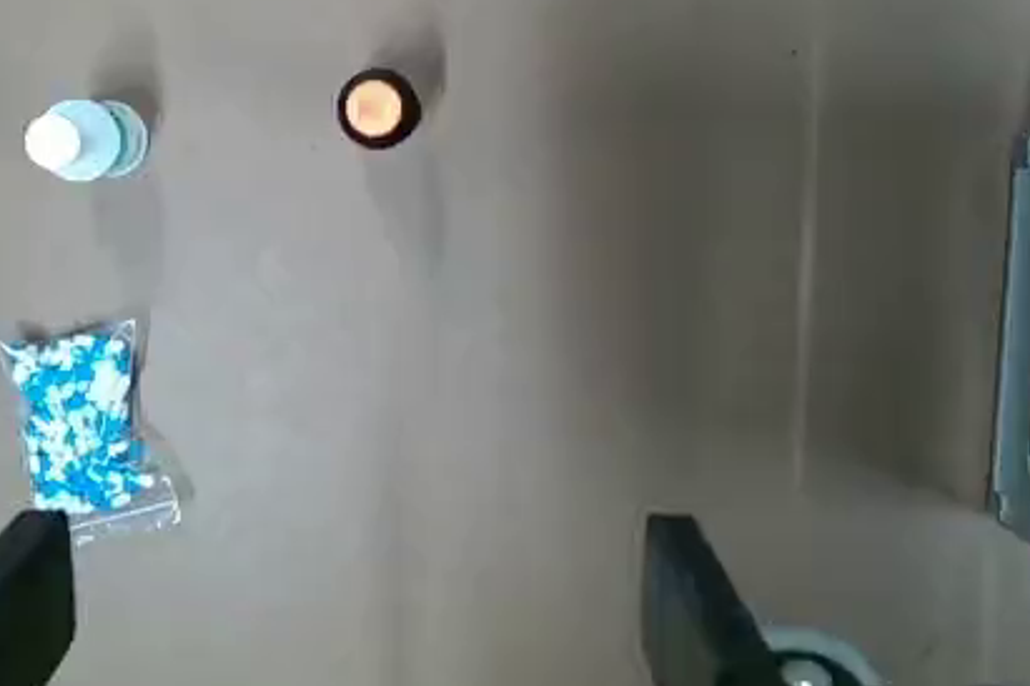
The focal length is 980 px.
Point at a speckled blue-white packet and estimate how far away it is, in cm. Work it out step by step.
Location: (91, 464)
Edge pixels: (68, 336), (113, 531)
Apparent size = √((113 − 68)² + (531 − 336)²) = 200 px
Physical size ≈ 13.3 cm
Depth = focal length × physical size / apparent size = 980 × 13.3 / 200 = 65.2 cm
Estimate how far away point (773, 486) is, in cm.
61.9
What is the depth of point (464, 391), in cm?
61.9
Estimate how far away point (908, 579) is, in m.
0.622
